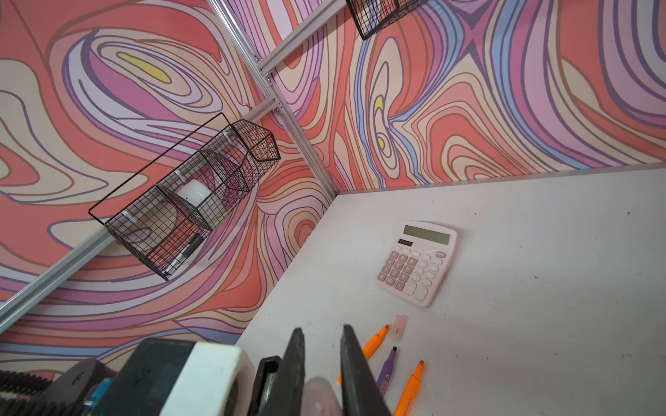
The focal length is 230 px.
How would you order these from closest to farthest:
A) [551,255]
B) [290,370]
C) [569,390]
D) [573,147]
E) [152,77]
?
[290,370] → [569,390] → [551,255] → [573,147] → [152,77]

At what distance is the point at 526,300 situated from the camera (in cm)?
33.0

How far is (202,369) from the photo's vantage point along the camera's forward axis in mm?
89

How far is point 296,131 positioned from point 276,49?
23.4 cm

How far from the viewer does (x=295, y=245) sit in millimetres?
807

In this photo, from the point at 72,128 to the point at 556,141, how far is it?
0.935 metres

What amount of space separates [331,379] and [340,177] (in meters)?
0.806

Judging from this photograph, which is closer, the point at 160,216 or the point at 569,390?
the point at 569,390

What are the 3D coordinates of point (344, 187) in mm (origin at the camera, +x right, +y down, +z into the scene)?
(94, -71, 872)

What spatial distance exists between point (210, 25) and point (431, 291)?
0.810 metres

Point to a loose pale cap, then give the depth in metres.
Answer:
(399, 328), 0.390 metres

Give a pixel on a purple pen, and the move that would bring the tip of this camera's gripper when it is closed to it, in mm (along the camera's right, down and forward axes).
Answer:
(387, 367), offset (104, 178, 259)

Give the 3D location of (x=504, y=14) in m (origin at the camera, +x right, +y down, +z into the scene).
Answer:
(0.304, -0.295, 0.380)

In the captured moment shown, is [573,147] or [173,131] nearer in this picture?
[573,147]

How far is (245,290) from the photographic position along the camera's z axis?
685mm

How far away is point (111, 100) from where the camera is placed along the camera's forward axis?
0.496 m

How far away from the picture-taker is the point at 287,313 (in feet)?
1.863

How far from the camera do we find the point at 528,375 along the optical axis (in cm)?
27.7

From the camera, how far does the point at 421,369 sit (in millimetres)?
333
